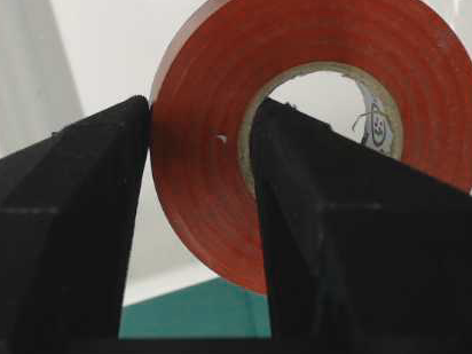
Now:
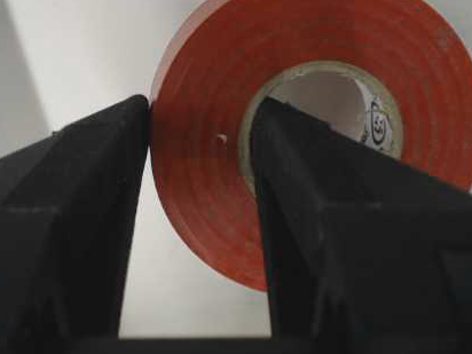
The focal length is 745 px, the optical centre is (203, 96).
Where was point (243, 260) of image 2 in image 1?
moved
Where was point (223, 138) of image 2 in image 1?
moved
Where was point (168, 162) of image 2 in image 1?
moved
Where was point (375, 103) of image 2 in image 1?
moved
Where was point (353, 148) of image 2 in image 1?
on the gripper
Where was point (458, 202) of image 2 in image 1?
on the gripper
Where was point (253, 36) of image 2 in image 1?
moved
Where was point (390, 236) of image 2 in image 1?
on the gripper
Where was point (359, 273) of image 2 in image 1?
on the gripper
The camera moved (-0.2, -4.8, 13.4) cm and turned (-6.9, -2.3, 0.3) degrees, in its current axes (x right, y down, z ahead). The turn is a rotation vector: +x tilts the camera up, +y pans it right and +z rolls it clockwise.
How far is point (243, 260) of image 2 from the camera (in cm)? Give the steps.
Same point in image 1: it moved, so can't triangulate
Depth ≈ 15.3 cm
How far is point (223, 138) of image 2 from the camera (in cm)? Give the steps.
Same point in image 1: it moved, so can't triangulate
Depth ≈ 14.4 cm
